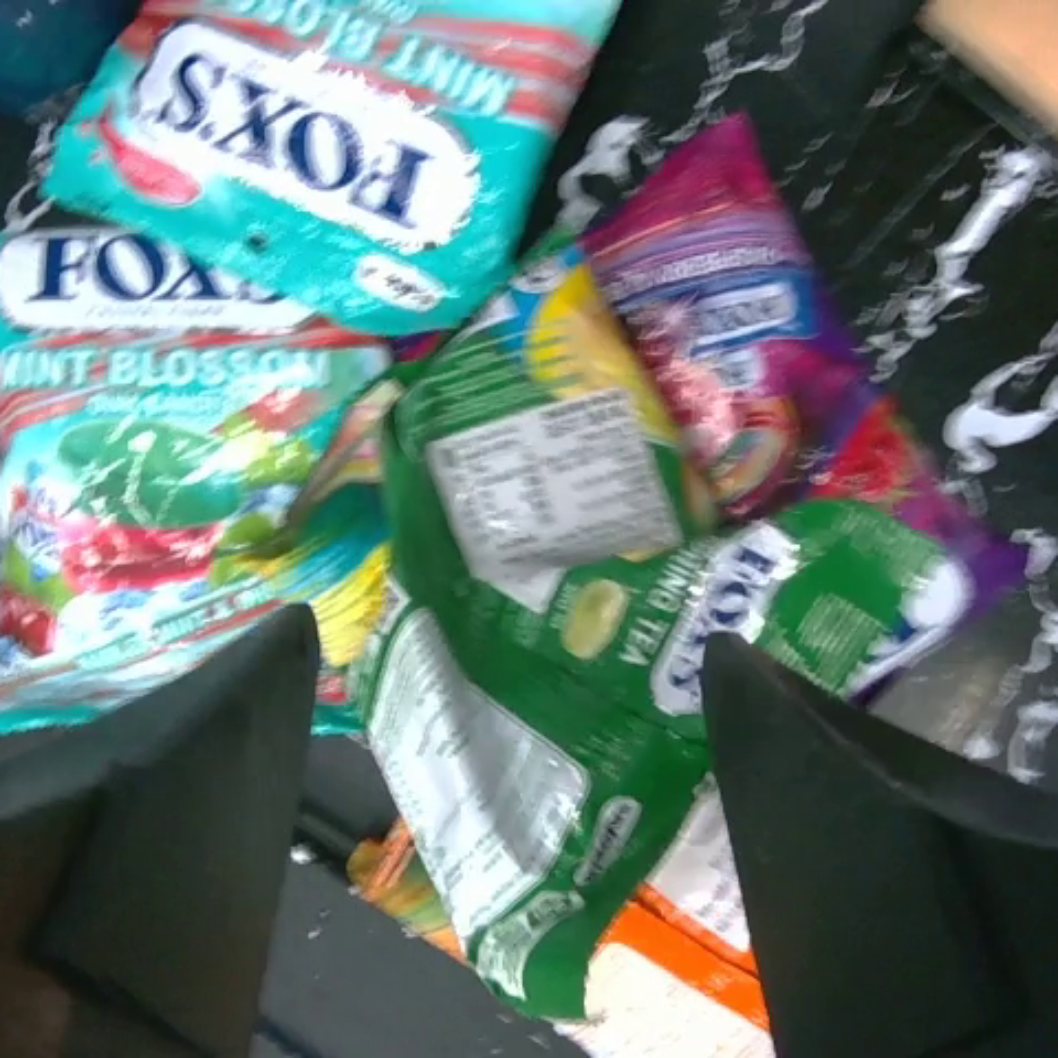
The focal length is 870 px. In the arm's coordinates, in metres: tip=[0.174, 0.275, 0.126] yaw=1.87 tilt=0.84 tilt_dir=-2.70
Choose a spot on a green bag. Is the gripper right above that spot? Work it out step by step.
Green bag: at (549, 660)
Going straight down, the gripper lands at: (542, 614)
Offset right in the picture ~ 0.002 m
Offset up in the picture ~ -0.010 m
Picture right, in the arm's axes = (cos(yaw), sin(yaw)) = (cos(1.87), sin(1.87)) = (-0.295, 0.956)
Picture up, in the arm's axes = (-sin(yaw), cos(yaw)) = (-0.956, -0.295)
Move = offset right * picture right + offset up * picture up = 0.002 * (-0.295, 0.956) + (-0.010) * (-0.956, -0.295) = (0.009, 0.005) m
Goal = tip + move = (0.174, 0.275) + (0.009, 0.005) = (0.183, 0.280) m
Length of the move = sqrt(0.009**2 + 0.005**2) = 0.010 m
Lined up (within 0.02 m)? 0.010 < 0.02, so yes
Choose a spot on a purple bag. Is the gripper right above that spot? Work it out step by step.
Purple bag: at (748, 331)
Going straight down, the gripper lands at: (542, 614)
Offset right in the picture ~ 0.049 m
Offset up in the picture ~ 0.068 m
Picture right, in the arm's axes = (cos(yaw), sin(yaw)) = (cos(1.87), sin(1.87)) = (-0.295, 0.956)
Picture up, in the arm's axes = (-sin(yaw), cos(yaw)) = (-0.956, -0.295)
Move = offset right * picture right + offset up * picture up = 0.049 * (-0.295, 0.956) + 0.068 * (-0.956, -0.295) = (-0.079, 0.027) m
Goal = tip + move = (0.174, 0.275) + (-0.079, 0.027) = (0.095, 0.302) m
Length of the move = sqrt((-0.079)**2 + 0.027**2) = 0.083 m
Lined up (within 0.02 m)? 0.083 >= 0.02, so no
